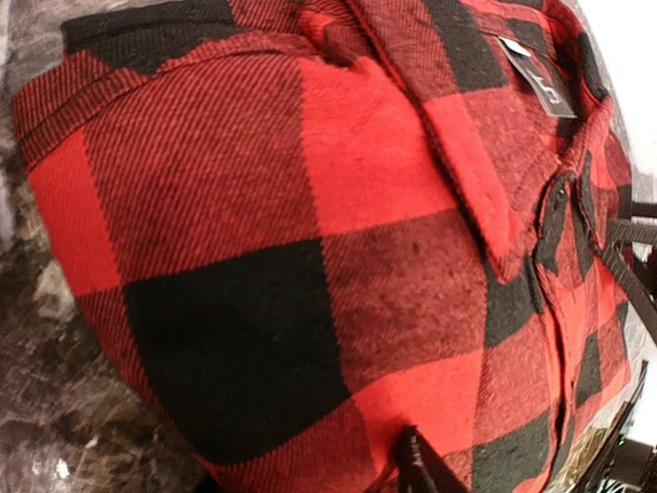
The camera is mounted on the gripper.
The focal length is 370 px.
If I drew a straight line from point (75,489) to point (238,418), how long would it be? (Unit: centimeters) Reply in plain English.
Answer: In the real scene, point (75,489) and point (238,418) are separated by 5.7cm, point to point.
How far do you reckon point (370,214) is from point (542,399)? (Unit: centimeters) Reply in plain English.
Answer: The straight-line distance between point (370,214) and point (542,399) is 9.5cm.
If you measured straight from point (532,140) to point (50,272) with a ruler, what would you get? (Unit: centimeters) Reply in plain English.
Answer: Between point (532,140) and point (50,272), the distance is 13.7cm.
